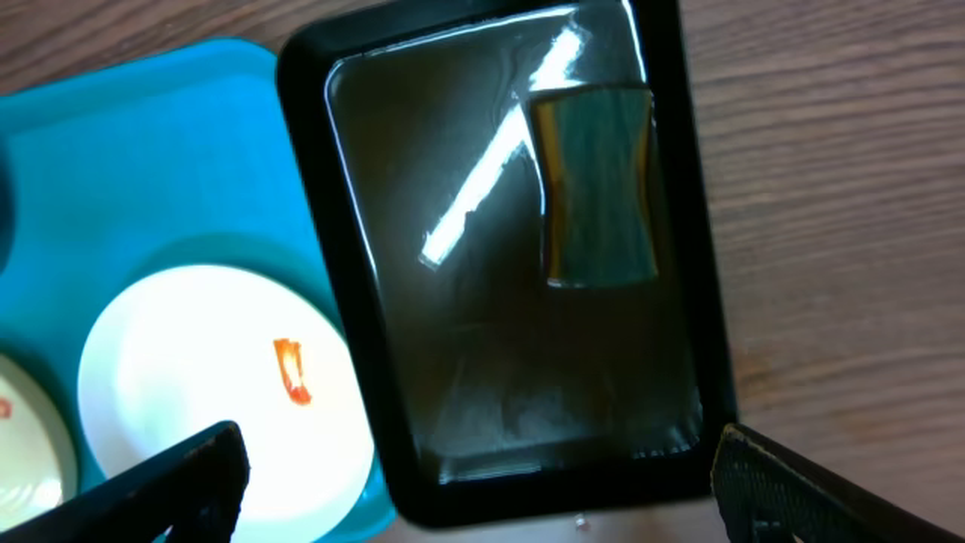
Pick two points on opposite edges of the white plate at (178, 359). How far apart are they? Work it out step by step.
Actual span ~ 18.8 cm
Opposite edges: (92, 329), (368, 468)
Apparent span = sqrt((368 - 92)**2 + (468 - 329)**2) = 309 px
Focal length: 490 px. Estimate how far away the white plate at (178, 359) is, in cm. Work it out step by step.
Distance from the camera = focal length * actual span / apparent span = 490 * 18.8 / 309 = 29.8 cm
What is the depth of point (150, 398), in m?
0.314
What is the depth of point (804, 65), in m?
0.246
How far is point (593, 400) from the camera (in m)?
0.286
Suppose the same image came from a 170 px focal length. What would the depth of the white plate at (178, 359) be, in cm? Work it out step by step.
Distance from the camera = focal length * actual span / apparent span = 170 * 18.8 / 309 = 10.3 cm
